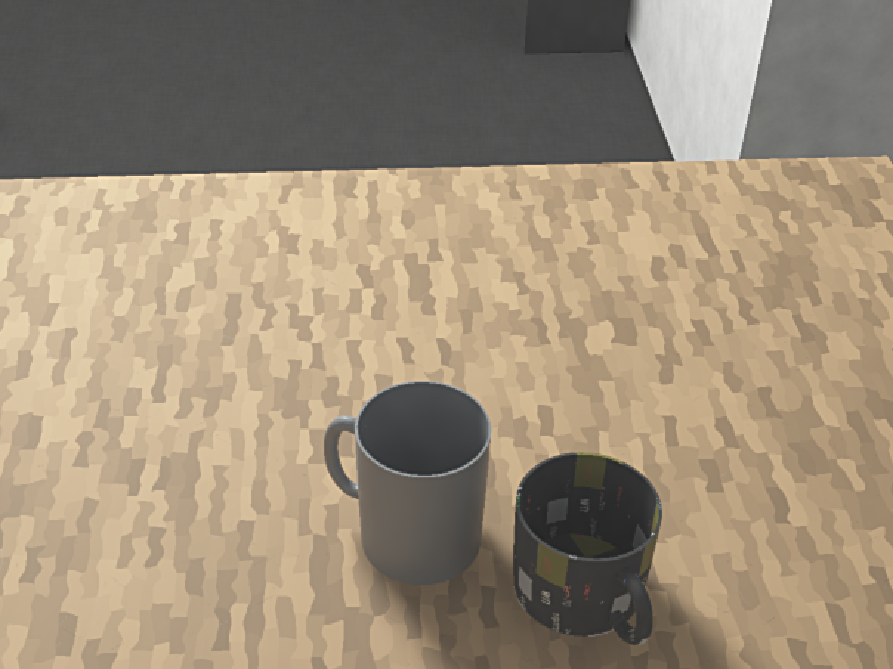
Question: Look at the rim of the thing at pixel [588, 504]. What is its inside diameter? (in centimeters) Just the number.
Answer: 8.5

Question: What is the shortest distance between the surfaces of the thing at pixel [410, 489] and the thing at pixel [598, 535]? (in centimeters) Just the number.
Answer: 2.2

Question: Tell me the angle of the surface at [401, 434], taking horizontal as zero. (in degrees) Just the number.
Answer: 89

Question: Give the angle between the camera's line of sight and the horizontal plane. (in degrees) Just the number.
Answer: 41

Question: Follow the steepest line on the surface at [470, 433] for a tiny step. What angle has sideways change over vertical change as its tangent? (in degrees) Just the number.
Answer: 1

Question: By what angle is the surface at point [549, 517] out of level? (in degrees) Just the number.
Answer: 87

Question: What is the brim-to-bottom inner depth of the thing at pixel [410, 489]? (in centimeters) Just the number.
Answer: 10.2

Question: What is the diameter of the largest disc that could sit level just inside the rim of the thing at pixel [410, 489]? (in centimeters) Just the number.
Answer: 8.2

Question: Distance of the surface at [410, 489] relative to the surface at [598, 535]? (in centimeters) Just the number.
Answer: 16.0

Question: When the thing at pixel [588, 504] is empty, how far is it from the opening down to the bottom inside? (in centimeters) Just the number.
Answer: 7.5

